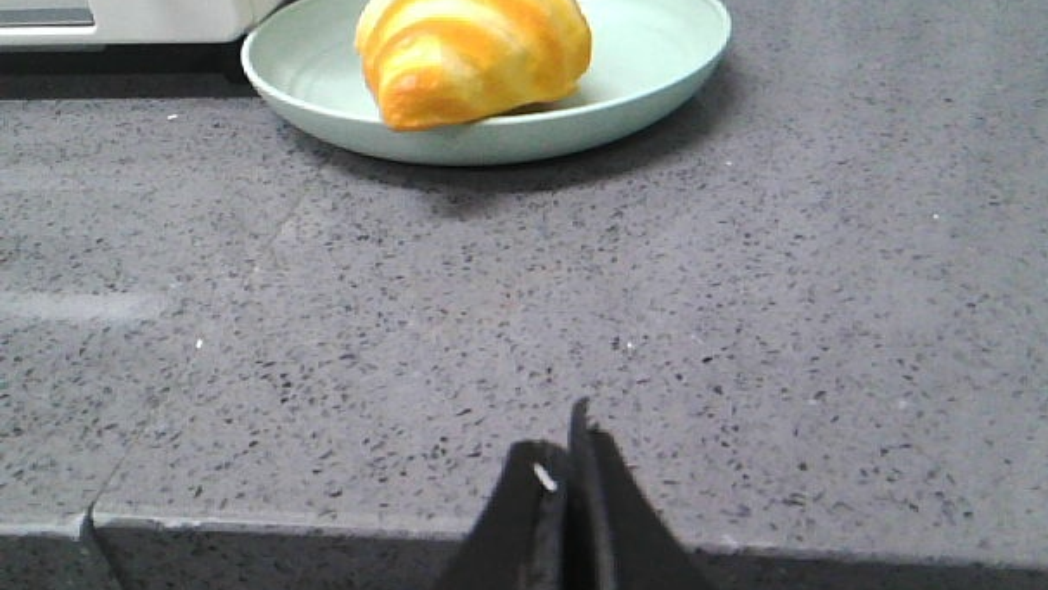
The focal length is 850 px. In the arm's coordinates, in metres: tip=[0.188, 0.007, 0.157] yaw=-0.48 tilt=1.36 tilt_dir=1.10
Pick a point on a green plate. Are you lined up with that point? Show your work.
Green plate: at (666, 40)
Where the gripper would land if lowered vertically: below the picture
Gap right in the picture ≈ 0.047 m
Gap up in the picture ≈ 0.293 m
Picture right, in the arm's axes = (cos(yaw), sin(yaw)) = (cos(-0.48), sin(-0.48)) = (0.887, -0.462)
Picture up, in the arm's axes = (-sin(yaw), cos(yaw)) = (0.462, 0.887)
Move = gap right · picture right + gap up · picture up = 0.047 · (0.887, -0.462) + 0.293 · (0.462, 0.887) = (0.177, 0.238) m
Target = tip + move = (0.188, 0.007) + (0.177, 0.238) = (0.365, 0.245) m
Length of the move = √(0.177² + 0.238²) = 0.297 m
Lined up (within 0.02 m)? 0.297 ≥ 0.02, so no
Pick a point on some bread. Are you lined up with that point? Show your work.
Bread: at (471, 35)
Where the gripper would land if lowered vertically: below the picture
Gap right in the picture ≈ -0.026 m
Gap up in the picture ≈ 0.179 m
Picture right, in the arm's axes = (cos(yaw), sin(yaw)) = (cos(-0.48), sin(-0.48)) = (0.887, -0.462)
Picture up, in the arm's axes = (-sin(yaw), cos(yaw)) = (0.462, 0.887)
Move = gap right · picture right + gap up · picture up = -0.026 · (0.887, -0.462) + 0.179 · (0.462, 0.887) = (0.060, 0.171) m
Target = tip + move = (0.188, 0.007) + (0.060, 0.171) = (0.248, 0.178) m
Length of the move = √(0.060² + 0.171²) = 0.181 m
Lined up (within 0.02 m)? 0.181 ≥ 0.02, so no
